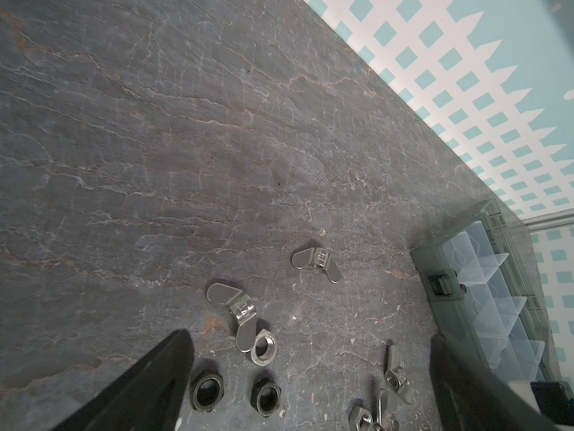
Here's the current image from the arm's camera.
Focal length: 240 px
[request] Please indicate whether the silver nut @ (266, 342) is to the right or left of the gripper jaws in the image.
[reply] left
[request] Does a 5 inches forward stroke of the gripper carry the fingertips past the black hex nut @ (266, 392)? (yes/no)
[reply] Yes.
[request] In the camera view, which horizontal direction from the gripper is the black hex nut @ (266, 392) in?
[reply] left
